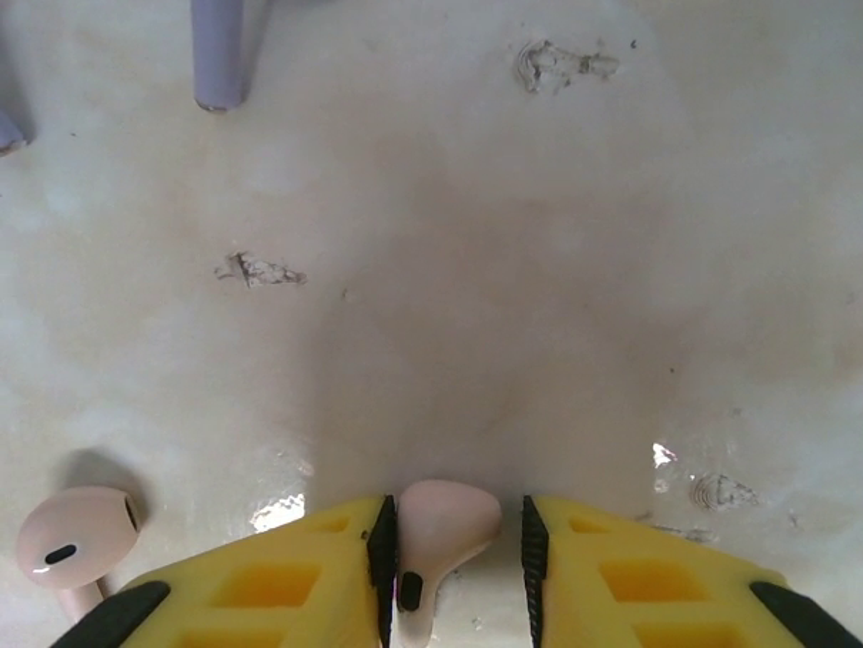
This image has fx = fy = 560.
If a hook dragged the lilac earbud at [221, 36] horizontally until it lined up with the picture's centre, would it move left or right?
right
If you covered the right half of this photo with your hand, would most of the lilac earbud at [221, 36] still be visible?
yes
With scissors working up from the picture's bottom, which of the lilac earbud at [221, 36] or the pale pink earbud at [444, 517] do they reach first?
the pale pink earbud
